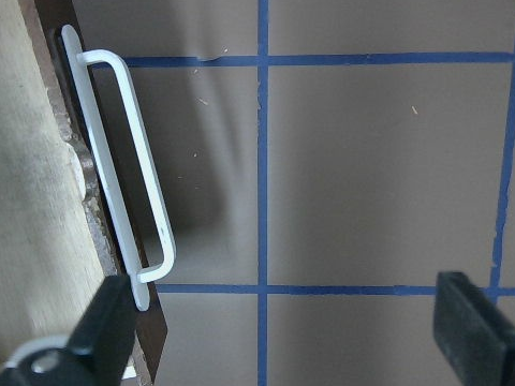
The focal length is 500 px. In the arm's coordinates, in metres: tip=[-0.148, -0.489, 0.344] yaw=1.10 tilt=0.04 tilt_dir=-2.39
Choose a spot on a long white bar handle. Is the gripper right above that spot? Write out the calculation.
Long white bar handle: at (79, 60)
Where the gripper would land: (279, 136)
Gap right in the picture ≈ -0.133 m
Gap up in the picture ≈ 0.074 m
Picture right, in the arm's axes = (cos(yaw), sin(yaw)) = (cos(1.10), sin(1.10)) = (0.454, 0.891)
Picture up, in the arm's axes = (-sin(yaw), cos(yaw)) = (-0.891, 0.454)
Move = gap right × picture right + gap up × picture up = -0.133 × (0.454, 0.891) + 0.074 × (-0.891, 0.454) = (-0.126, -0.085) m
Target = tip + move = (-0.148, -0.489) + (-0.126, -0.085) = (-0.274, -0.574) m
Length of the move = √((-0.126)² + (-0.085)²) = 0.152 m
Lined up (within 0.02 m)? 0.152 ≥ 0.02, so no
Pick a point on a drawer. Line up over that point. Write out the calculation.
Drawer: at (5, 242)
Where the gripper would land: (279, 136)
Gap right in the picture ≈ -0.218 m
Gap up in the picture ≈ -0.068 m
Picture right, in the arm's axes = (cos(yaw), sin(yaw)) = (cos(1.10), sin(1.10)) = (0.454, 0.891)
Picture up, in the arm's axes = (-sin(yaw), cos(yaw)) = (-0.891, 0.454)
Move = gap right × picture right + gap up × picture up = -0.218 × (0.454, 0.891) + (-0.068) × (-0.891, 0.454) = (-0.038, -0.225) m
Target = tip + move = (-0.148, -0.489) + (-0.038, -0.225) = (-0.186, -0.714) m
Length of the move = √((-0.038)² + (-0.225)²) = 0.228 m
Lined up to begin with (within 0.02 m)? 0.228 ≥ 0.02, so no
